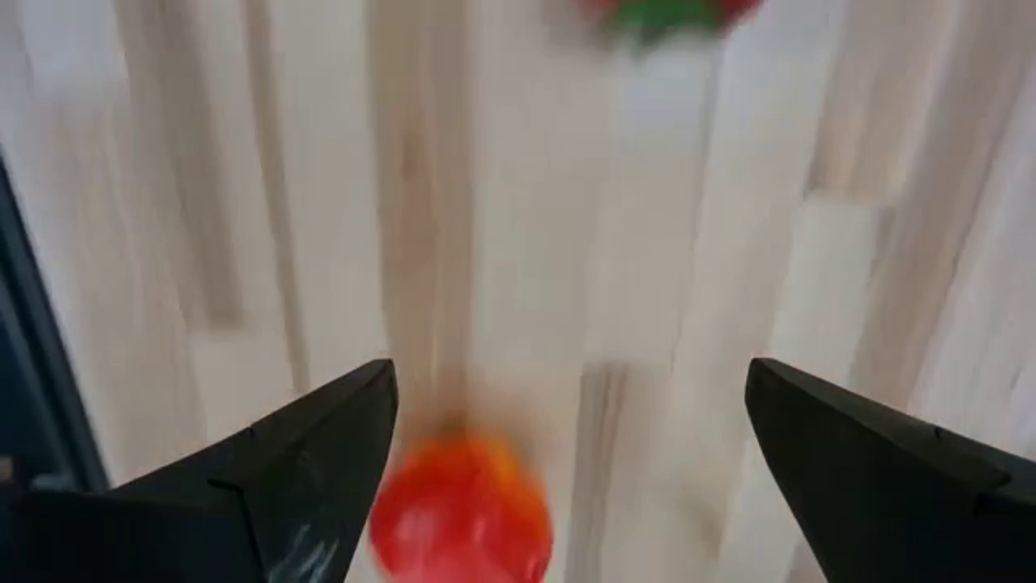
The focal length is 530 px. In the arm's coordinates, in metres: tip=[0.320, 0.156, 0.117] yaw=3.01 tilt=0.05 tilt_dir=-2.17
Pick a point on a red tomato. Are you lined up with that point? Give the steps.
Red tomato: at (462, 531)
Going straight down, the gripper lands at: (546, 251)
Gap right in the picture ≈ -0.034 m
Gap up in the picture ≈ -0.102 m
Picture right, in the arm's axes = (cos(yaw), sin(yaw)) = (cos(3.01), sin(3.01)) = (-0.991, 0.131)
Picture up, in the arm's axes = (-sin(yaw), cos(yaw)) = (-0.131, -0.991)
Move = gap right · picture right + gap up · picture up = -0.034 · (-0.991, 0.131) + (-0.102) · (-0.131, -0.991) = (0.047, 0.097) m
Target = tip + move = (0.320, 0.156) + (0.047, 0.097) = (0.367, 0.253) m
Distance to move = √(0.047² + 0.097²) = 0.108 m
Lined up (within 0.02 m)? 0.108 ≥ 0.02, so no
